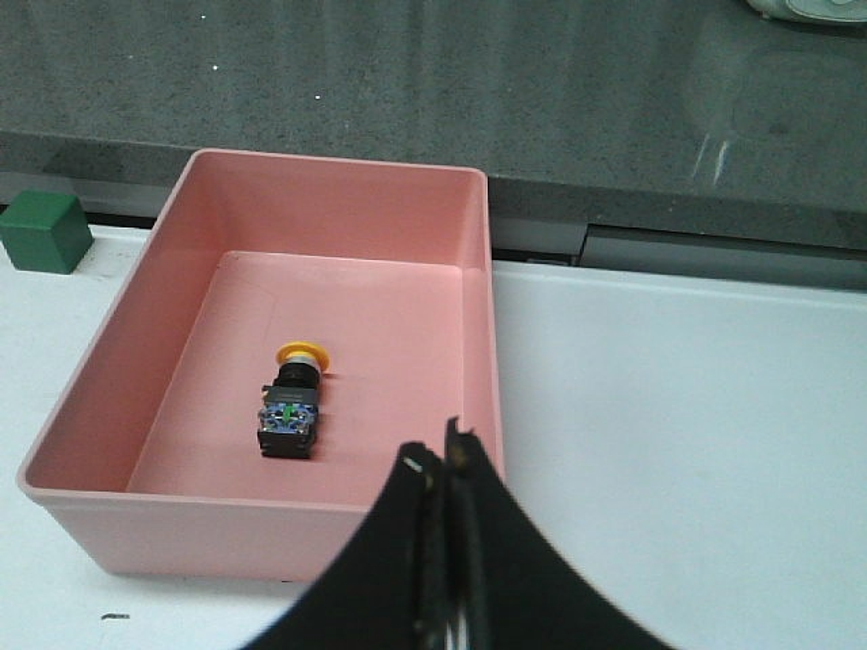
> How far ahead of your fingertips is the yellow cap near <290, 348>, counting only the way the gripper faces, in inches?
around 13.4 in
> Is the yellow cap near <290, 348> on the gripper's right or left side?
left
